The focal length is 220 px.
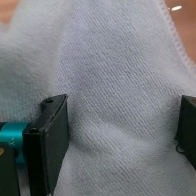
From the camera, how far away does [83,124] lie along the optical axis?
0.103 meters

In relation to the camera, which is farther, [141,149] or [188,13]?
[188,13]

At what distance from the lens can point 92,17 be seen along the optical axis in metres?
0.118

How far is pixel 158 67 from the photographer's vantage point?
11.4 centimetres

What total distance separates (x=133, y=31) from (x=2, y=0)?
96 mm

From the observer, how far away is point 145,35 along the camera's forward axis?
0.120m

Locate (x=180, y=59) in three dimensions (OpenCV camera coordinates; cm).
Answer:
(4.8, -2.2, 12.6)

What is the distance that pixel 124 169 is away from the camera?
0.093 metres

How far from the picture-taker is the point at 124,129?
0.340 ft

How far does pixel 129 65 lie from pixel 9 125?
6.3 centimetres

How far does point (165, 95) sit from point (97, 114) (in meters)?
0.035

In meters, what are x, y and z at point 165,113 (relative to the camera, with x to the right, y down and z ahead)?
(0.033, 0.008, 0.106)

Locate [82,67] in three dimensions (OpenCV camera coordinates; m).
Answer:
(-0.008, -0.015, 0.109)

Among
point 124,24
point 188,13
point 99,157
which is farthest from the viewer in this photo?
point 188,13

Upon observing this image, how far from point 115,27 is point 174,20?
61 millimetres

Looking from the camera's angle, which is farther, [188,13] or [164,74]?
[188,13]

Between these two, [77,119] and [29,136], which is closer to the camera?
[29,136]

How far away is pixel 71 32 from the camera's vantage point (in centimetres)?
11.5

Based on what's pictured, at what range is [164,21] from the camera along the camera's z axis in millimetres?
131

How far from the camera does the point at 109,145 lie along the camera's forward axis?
0.318ft

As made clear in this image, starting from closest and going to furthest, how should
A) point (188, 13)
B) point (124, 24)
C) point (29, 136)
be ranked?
point (29, 136) → point (124, 24) → point (188, 13)
